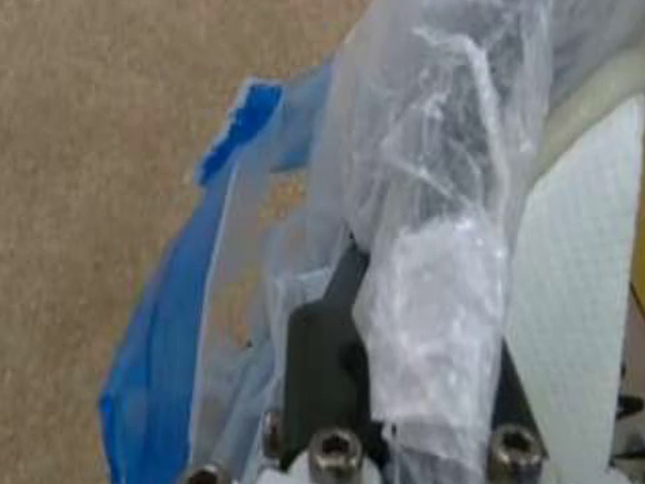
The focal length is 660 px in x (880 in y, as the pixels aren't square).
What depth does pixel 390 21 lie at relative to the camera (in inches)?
4.89

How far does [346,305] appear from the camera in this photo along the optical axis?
4.89 inches

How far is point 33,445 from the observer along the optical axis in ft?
1.162

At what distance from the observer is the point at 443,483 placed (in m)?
0.093

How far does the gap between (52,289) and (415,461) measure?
340 mm

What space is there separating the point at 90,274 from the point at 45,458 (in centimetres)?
8.7

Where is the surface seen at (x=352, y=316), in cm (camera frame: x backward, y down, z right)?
(-12.0, 1.0, 0.6)

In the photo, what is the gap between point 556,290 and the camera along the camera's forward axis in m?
0.158

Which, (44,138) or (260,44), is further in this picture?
(260,44)

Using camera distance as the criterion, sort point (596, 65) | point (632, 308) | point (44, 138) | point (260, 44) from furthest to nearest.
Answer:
1. point (260, 44)
2. point (44, 138)
3. point (632, 308)
4. point (596, 65)

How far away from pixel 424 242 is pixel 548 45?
3.8 cm

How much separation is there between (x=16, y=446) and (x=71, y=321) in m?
0.061

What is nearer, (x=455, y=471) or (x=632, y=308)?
(x=455, y=471)

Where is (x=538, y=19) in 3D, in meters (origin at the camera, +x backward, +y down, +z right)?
(-0.116, -0.029, 0.038)

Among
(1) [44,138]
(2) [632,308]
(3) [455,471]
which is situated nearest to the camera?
(3) [455,471]

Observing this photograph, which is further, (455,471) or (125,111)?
(125,111)

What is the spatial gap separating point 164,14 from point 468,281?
424mm

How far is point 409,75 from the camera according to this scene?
11.6cm

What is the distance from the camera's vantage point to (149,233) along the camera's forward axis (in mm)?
419

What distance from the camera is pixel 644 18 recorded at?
15.5 centimetres

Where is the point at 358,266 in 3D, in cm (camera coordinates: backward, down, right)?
(-13.1, 0.4, 0.7)

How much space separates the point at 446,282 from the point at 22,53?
0.409 meters

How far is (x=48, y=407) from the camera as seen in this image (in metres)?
0.363
